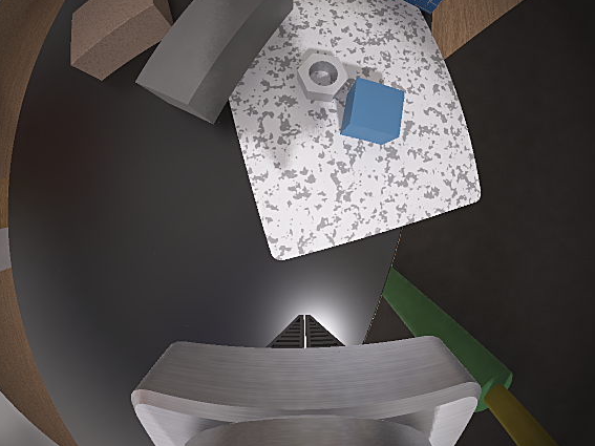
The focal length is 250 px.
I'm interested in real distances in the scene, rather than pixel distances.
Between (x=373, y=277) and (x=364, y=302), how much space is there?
0.028 metres

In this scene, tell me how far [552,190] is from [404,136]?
0.382 metres

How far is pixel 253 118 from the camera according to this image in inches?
8.22

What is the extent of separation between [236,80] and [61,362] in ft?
1.742

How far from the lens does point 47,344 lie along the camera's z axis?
24.9cm

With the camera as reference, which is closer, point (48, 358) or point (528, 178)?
point (48, 358)

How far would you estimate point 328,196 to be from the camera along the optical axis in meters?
0.220

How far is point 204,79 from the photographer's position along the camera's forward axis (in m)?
0.147

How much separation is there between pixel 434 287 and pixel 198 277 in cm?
66.0

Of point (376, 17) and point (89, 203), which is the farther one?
point (89, 203)

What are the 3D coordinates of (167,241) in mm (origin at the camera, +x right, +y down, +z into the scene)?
(-129, 19, 225)

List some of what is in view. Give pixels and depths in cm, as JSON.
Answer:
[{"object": "box", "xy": [120, 23], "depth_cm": 13.8}, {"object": "block", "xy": [218, 39], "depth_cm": 14.2}, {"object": "nut", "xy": [327, 67], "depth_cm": 19.3}, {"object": "cube", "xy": [373, 112], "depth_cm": 17.1}]

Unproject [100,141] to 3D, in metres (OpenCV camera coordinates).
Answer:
(-0.220, -0.091, 0.208)

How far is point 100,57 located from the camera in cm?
16.1

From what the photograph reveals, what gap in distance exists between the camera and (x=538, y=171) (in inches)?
12.90

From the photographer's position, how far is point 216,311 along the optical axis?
236 millimetres

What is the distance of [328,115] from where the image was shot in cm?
21.0

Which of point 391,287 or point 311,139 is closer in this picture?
point 311,139
